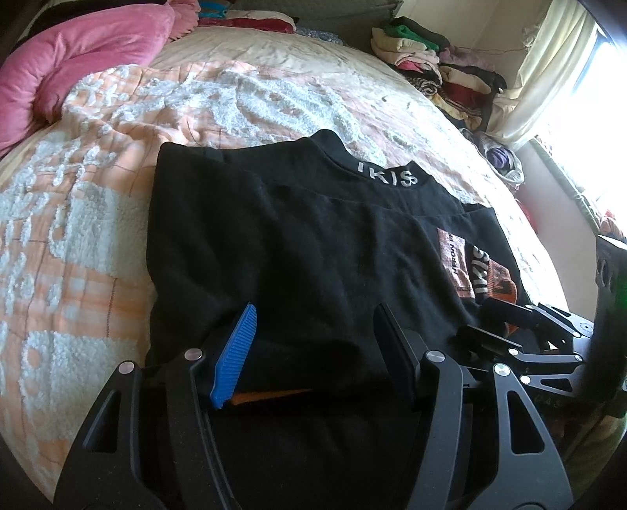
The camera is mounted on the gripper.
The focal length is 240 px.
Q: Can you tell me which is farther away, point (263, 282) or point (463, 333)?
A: point (463, 333)
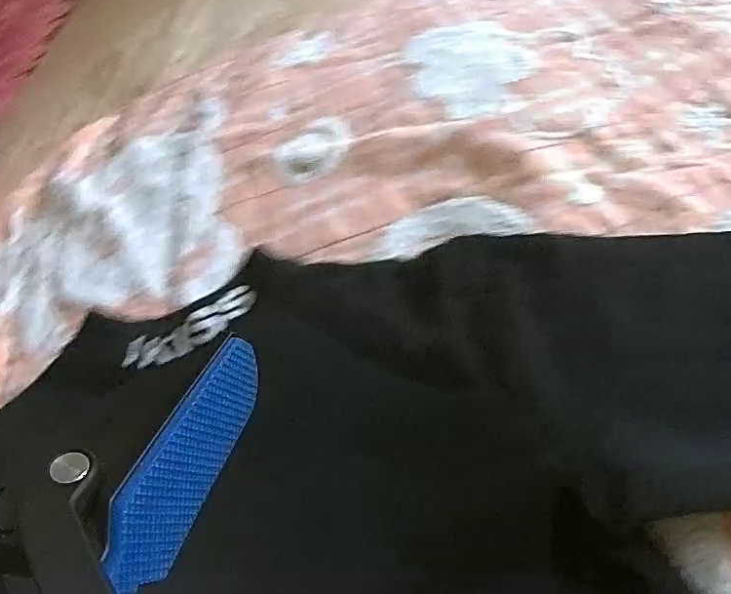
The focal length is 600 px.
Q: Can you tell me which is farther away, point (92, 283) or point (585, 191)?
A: point (92, 283)
